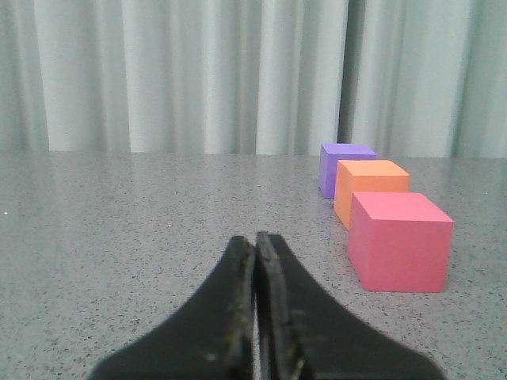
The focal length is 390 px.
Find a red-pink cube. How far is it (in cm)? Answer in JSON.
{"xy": [400, 233], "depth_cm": 29.0}
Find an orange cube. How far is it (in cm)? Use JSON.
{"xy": [365, 174], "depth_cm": 39.4}
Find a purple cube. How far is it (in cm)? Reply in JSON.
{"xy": [333, 152], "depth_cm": 49.1}
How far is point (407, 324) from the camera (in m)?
0.267
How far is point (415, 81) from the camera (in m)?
0.704
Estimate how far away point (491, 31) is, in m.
0.690
